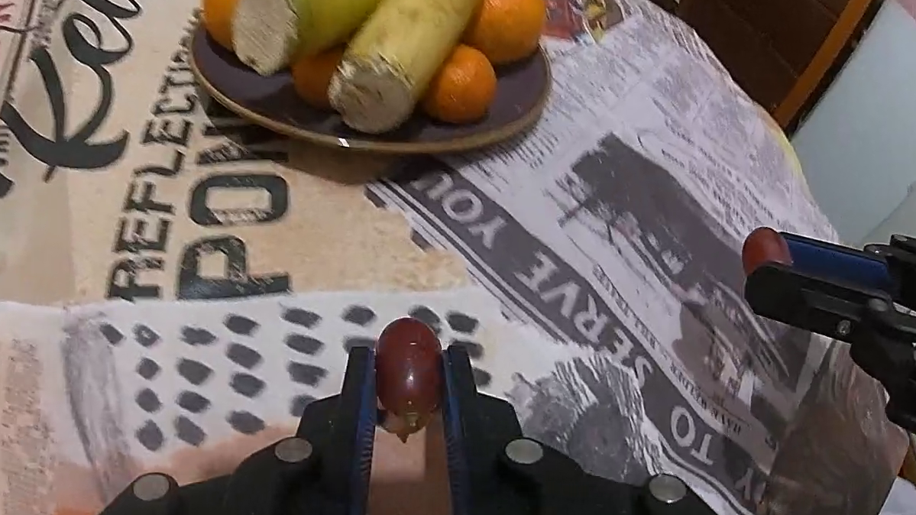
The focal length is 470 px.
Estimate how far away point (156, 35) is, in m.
0.234
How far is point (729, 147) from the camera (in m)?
0.262
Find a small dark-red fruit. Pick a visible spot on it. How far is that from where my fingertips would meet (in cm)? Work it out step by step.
Where the fingertips would meet: pixel (410, 363), depth ≈ 13.1 cm
Small dark-red fruit: pixel (409, 366), depth ≈ 11.7 cm
Forward = object depth − fingertip depth = 11.7 − 13.1 = -1.4 cm
Right of the fingertips ≈ 0.0 cm
Down from the fingertips ≈ -0.3 cm
Distance = √(forward² + right² + down²) = √((-1.4)² + 0.0² + (-0.3)²) = 1.4 cm
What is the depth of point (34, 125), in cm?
17.6
